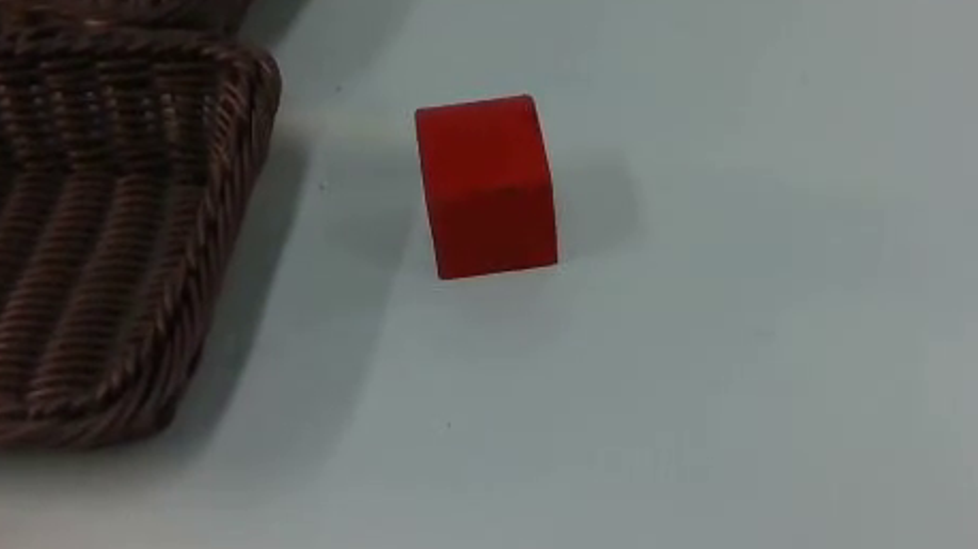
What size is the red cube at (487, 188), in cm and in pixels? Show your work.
Physical span ≈ 6.7 cm
Edge pixels: (476, 101), (498, 272)
Span in pixels = √((498 - 476)² + (272 - 101)²) = 172 px
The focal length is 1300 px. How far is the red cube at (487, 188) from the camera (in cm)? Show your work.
Depth = focal length × physical span / span in pixels = 1300 × 6.7 / 172 = 50.6 cm
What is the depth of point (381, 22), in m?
0.627
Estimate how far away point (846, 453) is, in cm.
45.3
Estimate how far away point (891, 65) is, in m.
0.585
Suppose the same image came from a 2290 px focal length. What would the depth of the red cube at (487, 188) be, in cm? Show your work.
Depth = focal length × physical span / span in pixels = 2290 × 6.7 / 172 = 89.2 cm
